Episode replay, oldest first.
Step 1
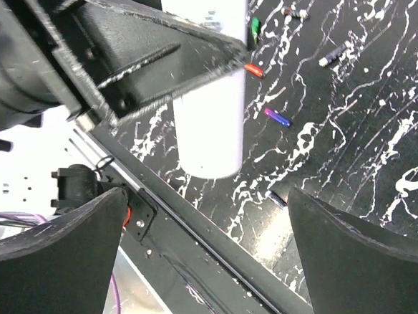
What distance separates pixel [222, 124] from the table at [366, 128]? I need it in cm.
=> 24.9
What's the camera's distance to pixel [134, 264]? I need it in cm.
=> 52.2
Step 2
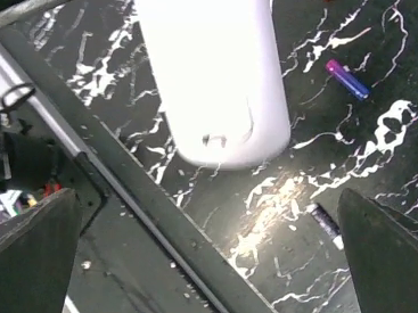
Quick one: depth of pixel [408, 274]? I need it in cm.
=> 9.7
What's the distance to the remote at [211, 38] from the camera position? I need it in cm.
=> 13.8
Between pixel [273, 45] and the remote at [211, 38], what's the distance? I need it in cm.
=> 2.5
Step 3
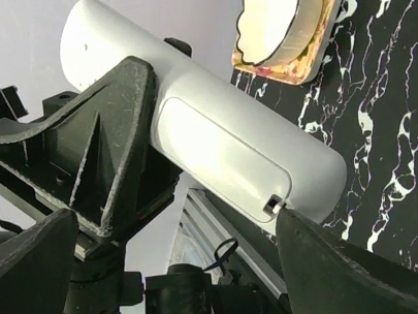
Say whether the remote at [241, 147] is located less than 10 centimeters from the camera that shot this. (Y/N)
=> N
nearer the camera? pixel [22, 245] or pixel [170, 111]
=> pixel [22, 245]
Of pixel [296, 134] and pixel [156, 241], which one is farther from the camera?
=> pixel [156, 241]
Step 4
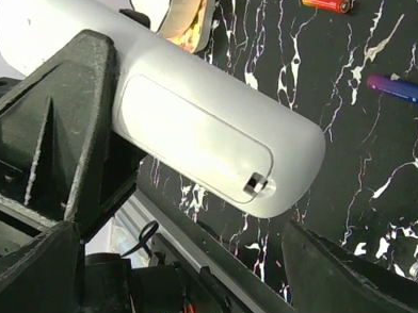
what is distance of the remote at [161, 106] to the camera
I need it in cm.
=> 15.0
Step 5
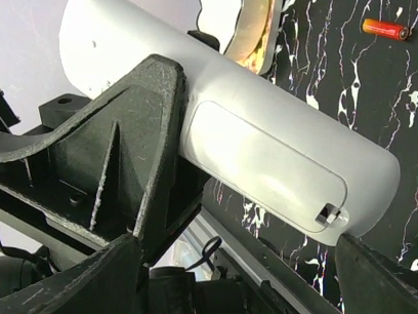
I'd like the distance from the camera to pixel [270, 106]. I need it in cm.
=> 13.9
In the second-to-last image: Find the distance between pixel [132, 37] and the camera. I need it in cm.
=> 15.2
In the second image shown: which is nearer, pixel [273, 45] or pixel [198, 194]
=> pixel [273, 45]
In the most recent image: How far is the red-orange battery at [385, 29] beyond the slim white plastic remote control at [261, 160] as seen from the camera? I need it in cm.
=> 16.9
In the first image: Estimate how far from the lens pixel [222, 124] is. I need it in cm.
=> 17.1
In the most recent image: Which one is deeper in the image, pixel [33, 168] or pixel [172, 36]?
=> pixel [33, 168]
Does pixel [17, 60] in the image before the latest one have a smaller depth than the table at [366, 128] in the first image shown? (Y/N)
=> Y
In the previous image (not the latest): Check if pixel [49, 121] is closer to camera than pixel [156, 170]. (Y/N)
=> Y
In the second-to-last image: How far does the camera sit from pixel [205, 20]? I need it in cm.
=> 47.6
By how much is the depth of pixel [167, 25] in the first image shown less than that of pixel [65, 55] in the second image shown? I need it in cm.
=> 41.0
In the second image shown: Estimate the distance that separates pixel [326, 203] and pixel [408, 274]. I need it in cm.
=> 27.8
